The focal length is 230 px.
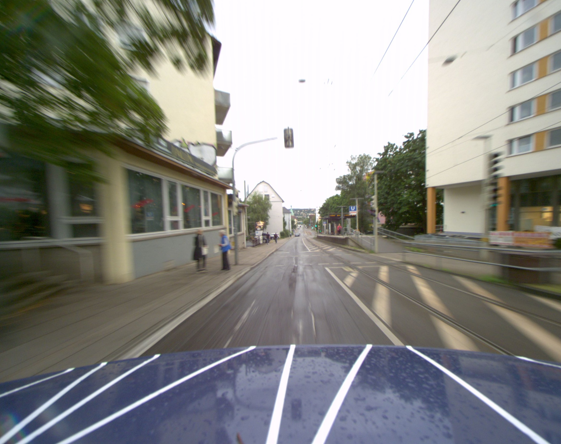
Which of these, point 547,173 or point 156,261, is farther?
point 547,173

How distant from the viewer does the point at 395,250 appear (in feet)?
51.5

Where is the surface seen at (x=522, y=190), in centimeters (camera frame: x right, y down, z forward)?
(2207, -288, 1937)

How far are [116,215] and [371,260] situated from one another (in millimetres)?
11350

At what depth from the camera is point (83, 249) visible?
21.3 ft

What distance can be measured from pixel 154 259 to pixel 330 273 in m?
6.57

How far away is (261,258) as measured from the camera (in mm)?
14372

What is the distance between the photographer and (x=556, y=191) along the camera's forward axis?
17216 mm

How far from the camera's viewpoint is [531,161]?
16545mm

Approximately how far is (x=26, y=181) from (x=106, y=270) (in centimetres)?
446

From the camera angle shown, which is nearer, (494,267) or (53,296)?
(53,296)

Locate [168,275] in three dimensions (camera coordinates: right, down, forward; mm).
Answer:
(-4123, 2012, 8600)

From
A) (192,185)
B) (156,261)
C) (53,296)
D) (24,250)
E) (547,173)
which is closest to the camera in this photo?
(53,296)

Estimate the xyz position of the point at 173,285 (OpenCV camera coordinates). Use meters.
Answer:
(-3.26, 1.98, 7.12)

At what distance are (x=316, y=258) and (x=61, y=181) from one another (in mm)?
12451

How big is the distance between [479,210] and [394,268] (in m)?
20.5

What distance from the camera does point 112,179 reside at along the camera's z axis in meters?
6.66

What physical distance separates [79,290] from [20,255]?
1.53m

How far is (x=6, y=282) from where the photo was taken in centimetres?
576

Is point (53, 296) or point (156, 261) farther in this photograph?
point (156, 261)

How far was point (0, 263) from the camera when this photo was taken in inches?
234

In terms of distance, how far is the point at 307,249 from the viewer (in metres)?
22.8

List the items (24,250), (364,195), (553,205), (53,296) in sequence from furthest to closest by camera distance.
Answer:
(364,195)
(553,205)
(24,250)
(53,296)
